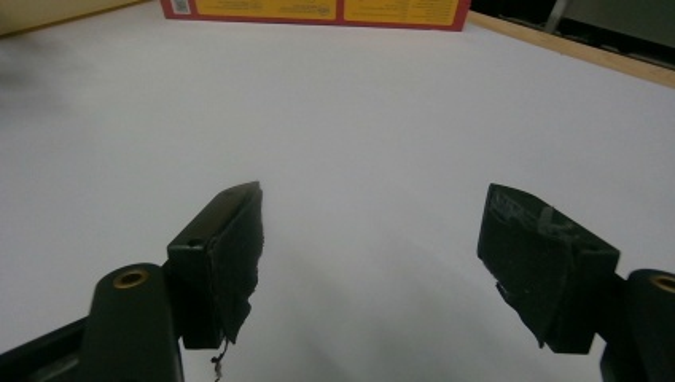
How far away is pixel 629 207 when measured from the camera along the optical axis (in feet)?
0.735

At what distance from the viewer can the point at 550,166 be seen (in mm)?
249

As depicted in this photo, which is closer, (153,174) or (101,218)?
(101,218)

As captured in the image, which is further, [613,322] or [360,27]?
[360,27]

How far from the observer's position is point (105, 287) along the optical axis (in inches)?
2.52

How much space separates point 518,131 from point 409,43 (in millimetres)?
160

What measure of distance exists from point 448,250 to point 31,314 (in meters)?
0.214

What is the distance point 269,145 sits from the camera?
25.2cm

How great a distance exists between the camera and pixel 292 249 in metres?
0.194

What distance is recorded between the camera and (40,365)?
0.194 ft

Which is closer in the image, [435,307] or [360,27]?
[435,307]

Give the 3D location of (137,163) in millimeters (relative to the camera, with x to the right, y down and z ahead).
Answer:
(-136, -19, 235)

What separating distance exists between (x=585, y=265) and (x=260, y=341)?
13.8cm

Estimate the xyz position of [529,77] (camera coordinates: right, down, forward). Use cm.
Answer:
(18.6, -11.0, 33.3)

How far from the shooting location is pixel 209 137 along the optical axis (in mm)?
256

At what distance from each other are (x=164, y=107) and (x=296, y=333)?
215 millimetres

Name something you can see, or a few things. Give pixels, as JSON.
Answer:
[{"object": "box", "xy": [319, 10]}]

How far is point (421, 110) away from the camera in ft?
0.947
